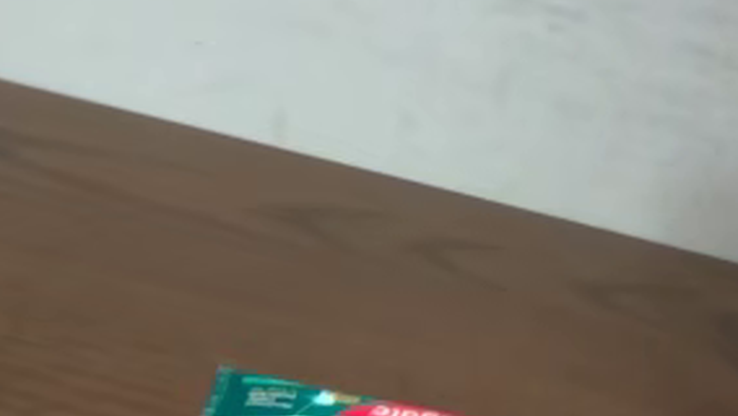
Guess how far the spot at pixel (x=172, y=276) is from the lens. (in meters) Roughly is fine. 0.45 meters
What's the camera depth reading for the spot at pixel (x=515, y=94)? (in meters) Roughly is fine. 0.60 meters
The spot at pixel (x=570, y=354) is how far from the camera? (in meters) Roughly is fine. 0.47 meters
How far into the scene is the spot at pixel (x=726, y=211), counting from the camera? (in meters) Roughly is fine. 0.62 meters
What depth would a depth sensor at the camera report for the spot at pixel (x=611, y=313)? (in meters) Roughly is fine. 0.52 meters
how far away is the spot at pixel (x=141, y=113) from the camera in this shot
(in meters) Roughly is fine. 0.62 meters
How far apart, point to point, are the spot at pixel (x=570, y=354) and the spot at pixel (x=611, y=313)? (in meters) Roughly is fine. 0.07 meters
